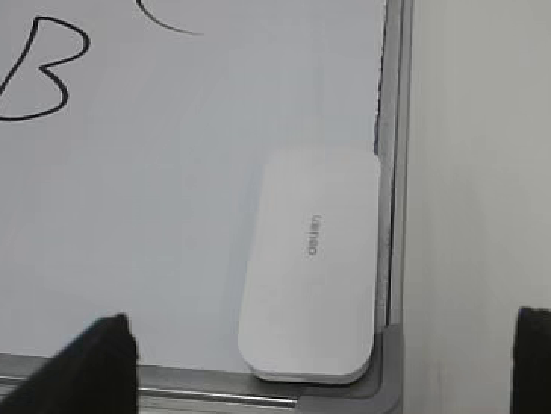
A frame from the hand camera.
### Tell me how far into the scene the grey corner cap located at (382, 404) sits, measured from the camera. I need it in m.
Roughly 0.322 metres.

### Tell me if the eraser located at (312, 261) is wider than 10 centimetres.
No.

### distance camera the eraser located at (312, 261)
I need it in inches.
Roughly 14.2 inches.

